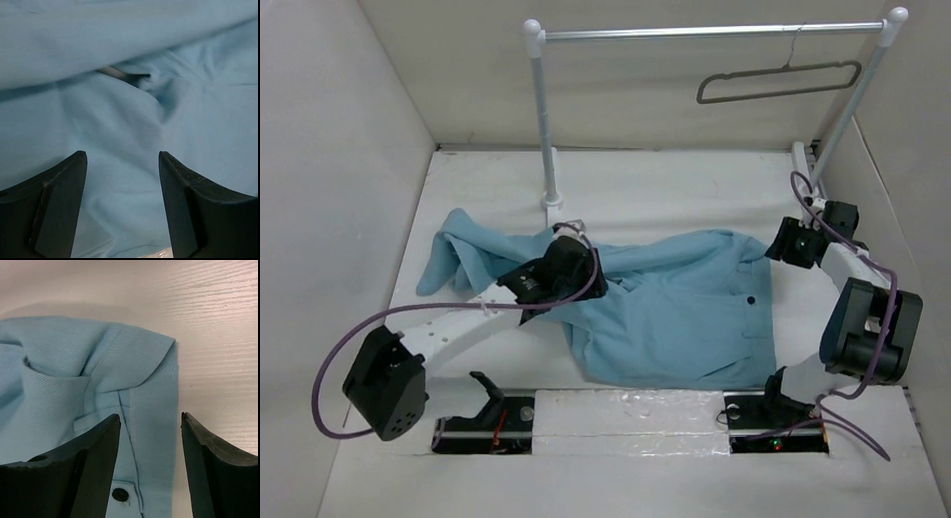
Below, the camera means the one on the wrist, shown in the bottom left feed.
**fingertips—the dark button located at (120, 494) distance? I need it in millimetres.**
124

